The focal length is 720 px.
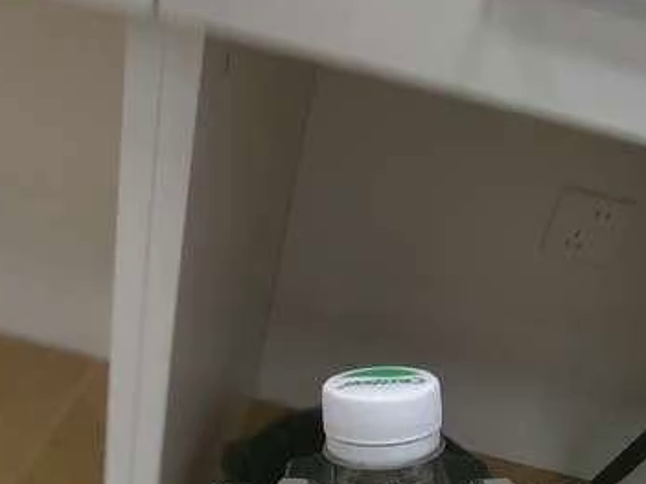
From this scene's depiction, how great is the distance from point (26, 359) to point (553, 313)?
71.1 cm

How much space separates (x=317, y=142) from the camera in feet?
2.691

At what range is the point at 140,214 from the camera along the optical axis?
379mm

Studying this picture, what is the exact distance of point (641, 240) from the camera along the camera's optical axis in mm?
819

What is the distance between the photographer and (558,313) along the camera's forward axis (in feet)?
2.876

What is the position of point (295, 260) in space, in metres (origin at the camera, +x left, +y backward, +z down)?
(0.033, -0.890, 0.024)

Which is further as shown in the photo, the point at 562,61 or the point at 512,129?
the point at 512,129

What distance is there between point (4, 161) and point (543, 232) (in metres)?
0.668

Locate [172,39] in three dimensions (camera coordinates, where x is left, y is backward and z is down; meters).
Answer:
(0.068, -0.339, -0.091)

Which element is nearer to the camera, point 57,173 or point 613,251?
point 613,251

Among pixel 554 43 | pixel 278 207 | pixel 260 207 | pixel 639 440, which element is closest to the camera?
pixel 554 43

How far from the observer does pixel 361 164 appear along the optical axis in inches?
32.42

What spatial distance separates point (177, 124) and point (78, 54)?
22.13 inches

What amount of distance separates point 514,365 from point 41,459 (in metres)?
0.602

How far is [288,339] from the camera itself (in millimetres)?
947

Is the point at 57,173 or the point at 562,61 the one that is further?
the point at 57,173

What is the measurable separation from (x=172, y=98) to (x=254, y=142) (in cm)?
18.1

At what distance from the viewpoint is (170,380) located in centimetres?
43.5

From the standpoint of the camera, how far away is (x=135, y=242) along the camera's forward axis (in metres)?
0.387

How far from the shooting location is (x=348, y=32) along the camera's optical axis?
31.5 centimetres

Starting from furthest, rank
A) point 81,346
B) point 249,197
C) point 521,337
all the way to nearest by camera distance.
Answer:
point 81,346 > point 521,337 > point 249,197

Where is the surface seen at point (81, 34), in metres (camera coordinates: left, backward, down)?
(0.271, -0.844, -0.232)

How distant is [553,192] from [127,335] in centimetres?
55.1
